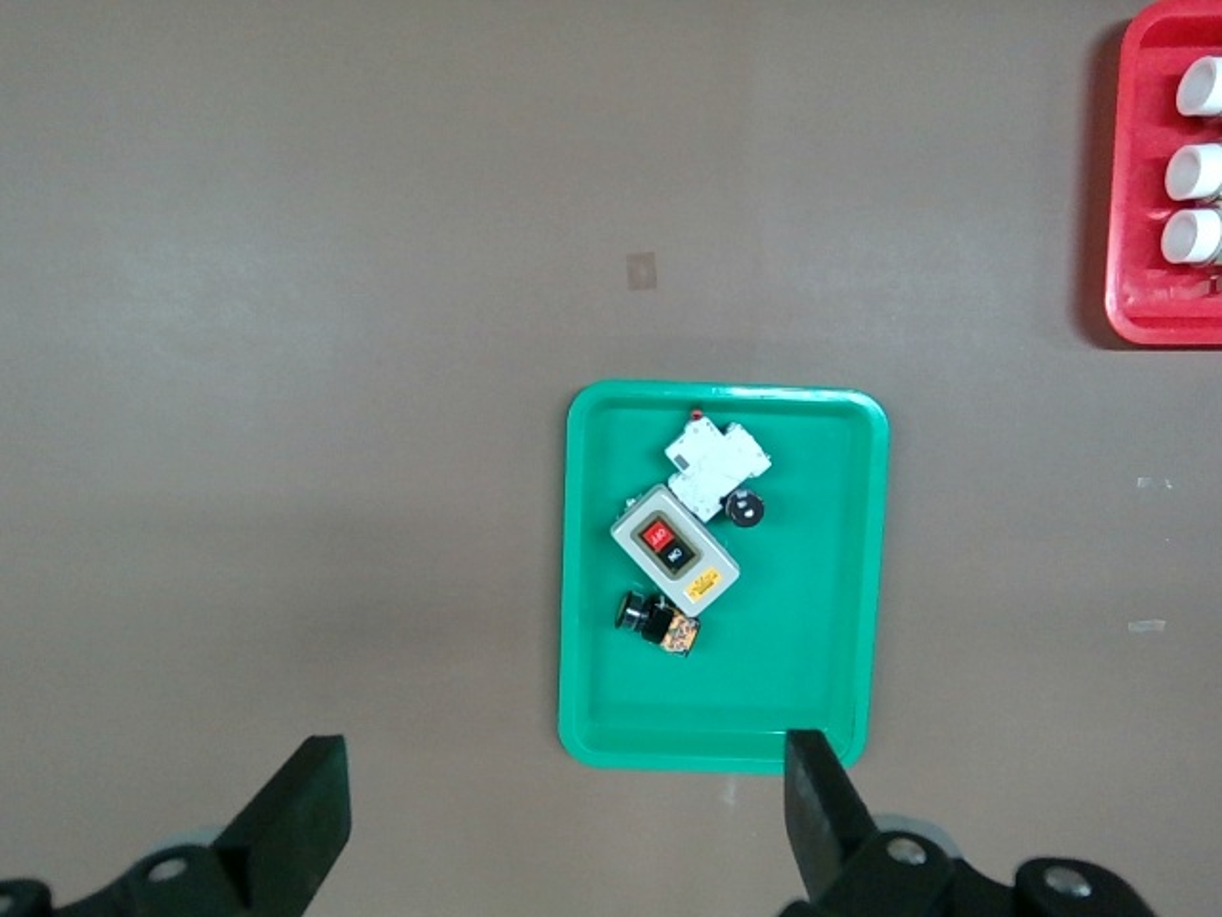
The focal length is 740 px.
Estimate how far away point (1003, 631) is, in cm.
64.7
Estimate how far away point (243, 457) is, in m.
0.64
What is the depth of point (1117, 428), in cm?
62.7
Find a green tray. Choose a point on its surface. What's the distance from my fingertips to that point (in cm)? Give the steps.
Where the fingertips would meet: at (570, 746), depth: about 16.4 cm
Green tray: at (783, 654), depth: about 64.6 cm
Ahead = object depth - fingertip depth = 64.6 - 16.4 = 48.2 cm
Right of the fingertips: about 15.6 cm
Down from the fingertips: about 10.2 cm
Distance = sqrt(ahead^2 + right^2 + down^2) = sqrt(48.2^2 + 15.6^2 + 10.2^2) = 51.7 cm
